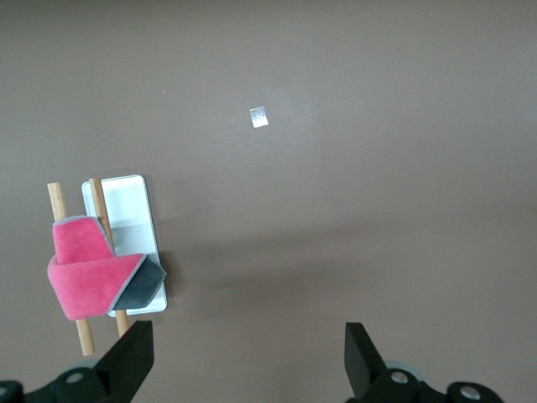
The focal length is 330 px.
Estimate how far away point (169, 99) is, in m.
0.542
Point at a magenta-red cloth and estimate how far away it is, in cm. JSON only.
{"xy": [88, 277], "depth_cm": 43.5}
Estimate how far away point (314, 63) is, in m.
0.533
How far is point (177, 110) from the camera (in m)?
0.544
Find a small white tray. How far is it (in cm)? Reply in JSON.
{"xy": [126, 192], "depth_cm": 55.5}
